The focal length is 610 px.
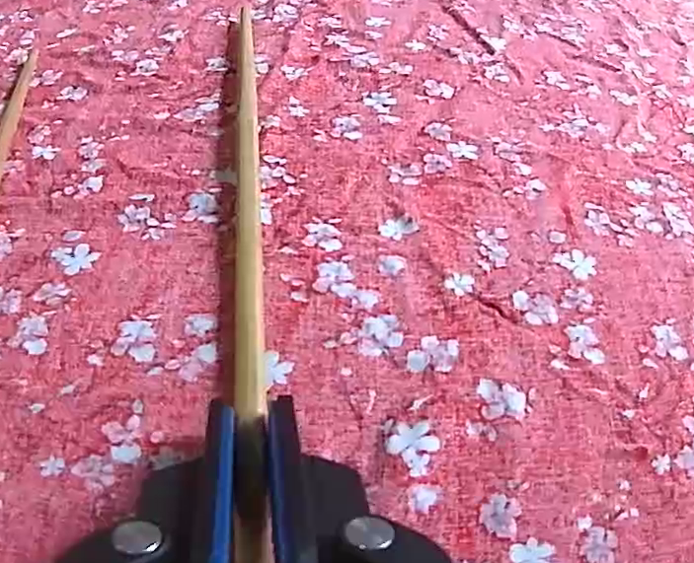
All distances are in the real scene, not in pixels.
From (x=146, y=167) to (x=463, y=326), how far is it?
0.107m

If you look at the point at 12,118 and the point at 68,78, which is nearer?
the point at 12,118

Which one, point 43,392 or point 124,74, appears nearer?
point 43,392

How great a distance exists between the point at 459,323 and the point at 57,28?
0.220 meters

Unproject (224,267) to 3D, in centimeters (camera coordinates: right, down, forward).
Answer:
(-3.2, -0.4, 15.6)

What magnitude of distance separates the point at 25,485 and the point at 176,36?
191 millimetres

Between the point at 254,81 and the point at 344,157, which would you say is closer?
the point at 344,157

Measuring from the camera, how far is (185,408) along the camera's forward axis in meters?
0.129

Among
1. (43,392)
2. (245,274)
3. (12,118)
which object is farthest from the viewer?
(12,118)

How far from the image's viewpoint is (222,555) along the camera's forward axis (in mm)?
73

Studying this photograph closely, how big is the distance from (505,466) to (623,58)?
21.8 centimetres

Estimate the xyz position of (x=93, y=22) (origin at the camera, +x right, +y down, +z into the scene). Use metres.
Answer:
(-0.113, -0.120, 0.243)

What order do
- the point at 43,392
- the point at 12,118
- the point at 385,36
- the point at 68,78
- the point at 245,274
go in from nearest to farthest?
the point at 43,392 < the point at 245,274 < the point at 12,118 < the point at 68,78 < the point at 385,36

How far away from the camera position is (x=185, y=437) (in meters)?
0.125

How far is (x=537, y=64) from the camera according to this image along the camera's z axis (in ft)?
0.793

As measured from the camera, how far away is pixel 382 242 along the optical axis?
166 mm

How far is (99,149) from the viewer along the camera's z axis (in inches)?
7.25

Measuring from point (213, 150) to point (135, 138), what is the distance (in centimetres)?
2.9

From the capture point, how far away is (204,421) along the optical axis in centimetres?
12.8

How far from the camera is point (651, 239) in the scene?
17.8 cm

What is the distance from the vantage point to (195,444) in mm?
124

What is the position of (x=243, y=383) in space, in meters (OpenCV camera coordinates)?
(-0.023, 0.022, 0.131)

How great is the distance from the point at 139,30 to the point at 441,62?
13.0 cm
